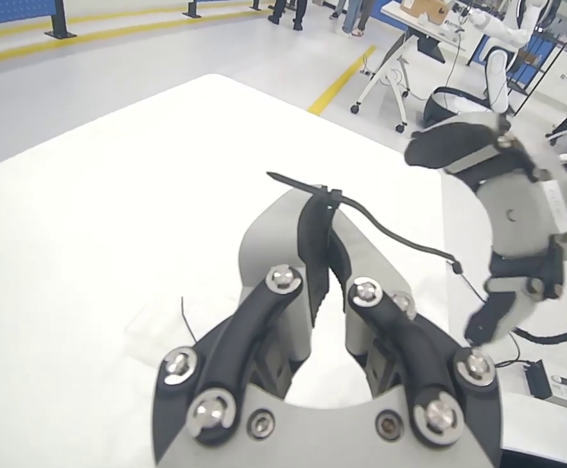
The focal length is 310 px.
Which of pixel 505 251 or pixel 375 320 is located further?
pixel 505 251

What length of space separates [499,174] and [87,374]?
1.133ft

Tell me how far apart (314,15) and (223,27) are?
224.0 cm

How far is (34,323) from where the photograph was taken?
286 mm

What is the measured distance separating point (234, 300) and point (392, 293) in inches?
10.70

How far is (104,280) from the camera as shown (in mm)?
326

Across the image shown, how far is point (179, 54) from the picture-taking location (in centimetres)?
234.8

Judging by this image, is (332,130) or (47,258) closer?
(47,258)

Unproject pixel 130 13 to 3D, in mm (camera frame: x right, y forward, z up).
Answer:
(-1212, 2362, 1722)

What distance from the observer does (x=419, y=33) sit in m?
1.815

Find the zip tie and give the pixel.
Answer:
(368,214)

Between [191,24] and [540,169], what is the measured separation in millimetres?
3516

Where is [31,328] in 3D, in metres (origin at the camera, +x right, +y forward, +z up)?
(-0.213, 0.283, -0.079)

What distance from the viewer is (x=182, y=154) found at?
1.602 feet

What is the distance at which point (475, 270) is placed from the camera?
145.0 cm

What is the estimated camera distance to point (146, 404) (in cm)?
26.4

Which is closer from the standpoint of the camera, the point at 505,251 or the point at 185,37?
the point at 505,251

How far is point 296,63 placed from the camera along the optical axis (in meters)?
2.842
